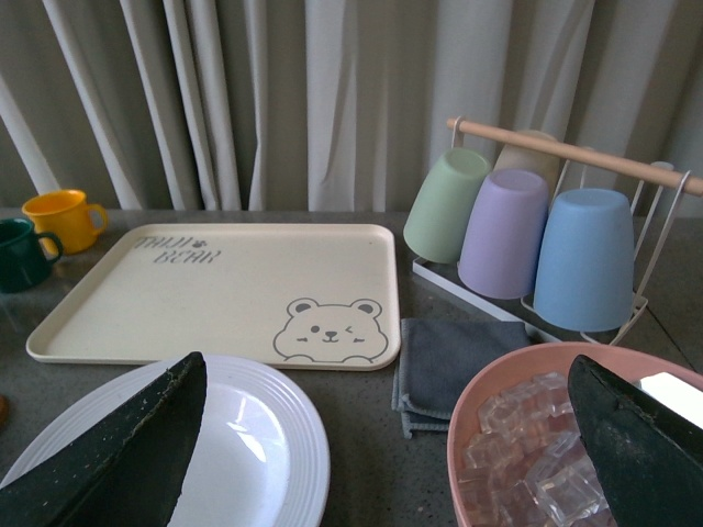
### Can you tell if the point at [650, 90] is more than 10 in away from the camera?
yes

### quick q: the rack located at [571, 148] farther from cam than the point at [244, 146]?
no

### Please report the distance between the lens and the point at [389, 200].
I'd estimate 0.687 m.

